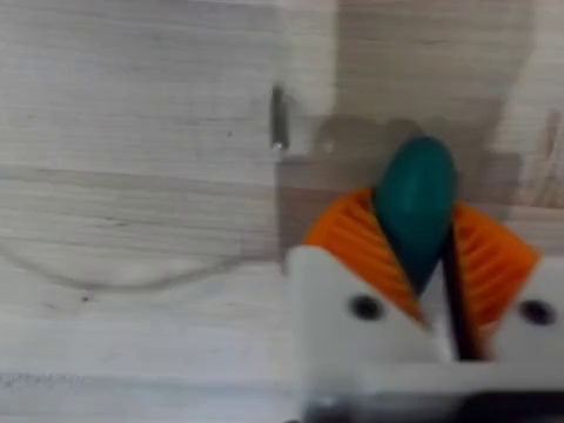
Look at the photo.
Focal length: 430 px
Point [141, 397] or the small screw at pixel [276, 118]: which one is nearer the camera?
Looks like the small screw at pixel [276, 118].

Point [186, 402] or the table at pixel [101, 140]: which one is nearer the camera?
Looks like the table at pixel [101, 140].

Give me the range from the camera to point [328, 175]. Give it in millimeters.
Roughly 183 mm.

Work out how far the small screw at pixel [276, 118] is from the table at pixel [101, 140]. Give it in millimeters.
72 mm

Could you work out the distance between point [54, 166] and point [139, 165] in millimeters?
Somewhere around 35 mm.

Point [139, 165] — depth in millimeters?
It's about 182 mm away.

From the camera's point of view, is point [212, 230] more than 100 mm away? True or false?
true

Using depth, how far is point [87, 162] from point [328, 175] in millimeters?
Roughly 101 mm.

